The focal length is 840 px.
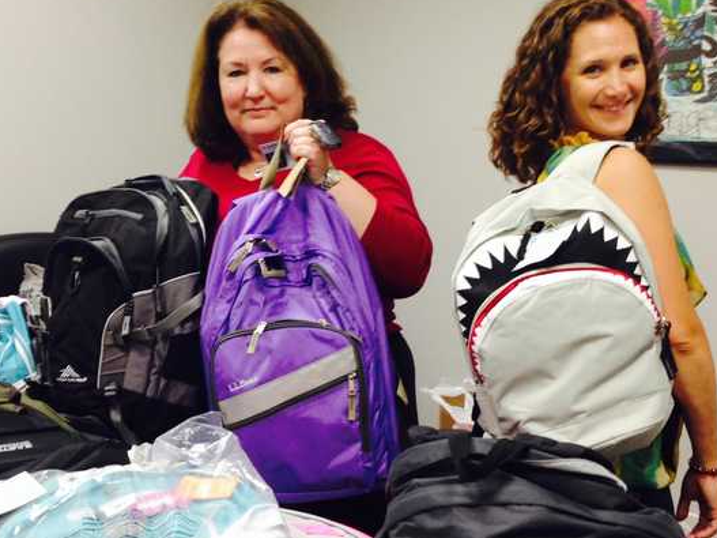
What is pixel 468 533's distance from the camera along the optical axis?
848mm

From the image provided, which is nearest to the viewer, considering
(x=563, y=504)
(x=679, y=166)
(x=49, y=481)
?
(x=563, y=504)

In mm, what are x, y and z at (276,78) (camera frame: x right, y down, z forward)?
(-153, -356, 1567)

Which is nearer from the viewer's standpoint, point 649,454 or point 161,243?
point 649,454

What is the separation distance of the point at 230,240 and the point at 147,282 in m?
0.19

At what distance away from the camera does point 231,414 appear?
128 cm

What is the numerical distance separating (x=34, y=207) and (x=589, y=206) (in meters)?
1.61

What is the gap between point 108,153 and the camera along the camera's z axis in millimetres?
2352

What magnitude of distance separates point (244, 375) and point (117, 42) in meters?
1.42

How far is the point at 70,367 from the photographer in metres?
1.48

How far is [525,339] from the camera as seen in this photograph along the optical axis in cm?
99

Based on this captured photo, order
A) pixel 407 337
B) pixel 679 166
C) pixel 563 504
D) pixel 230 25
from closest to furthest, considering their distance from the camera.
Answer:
pixel 563 504 < pixel 230 25 < pixel 679 166 < pixel 407 337

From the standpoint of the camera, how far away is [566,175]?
1102mm

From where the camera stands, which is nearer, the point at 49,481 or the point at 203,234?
the point at 49,481

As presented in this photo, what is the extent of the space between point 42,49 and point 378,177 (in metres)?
1.15

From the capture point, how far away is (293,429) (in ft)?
4.09

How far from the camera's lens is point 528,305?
99cm

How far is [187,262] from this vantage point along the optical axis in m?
1.46

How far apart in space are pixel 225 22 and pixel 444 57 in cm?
104

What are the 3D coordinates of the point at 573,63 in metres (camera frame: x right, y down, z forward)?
(0.31, -0.30, 1.24)

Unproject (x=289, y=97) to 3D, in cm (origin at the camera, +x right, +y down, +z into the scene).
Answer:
(-13, -32, 157)

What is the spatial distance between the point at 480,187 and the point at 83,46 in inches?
46.6

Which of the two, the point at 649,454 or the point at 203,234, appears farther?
the point at 203,234
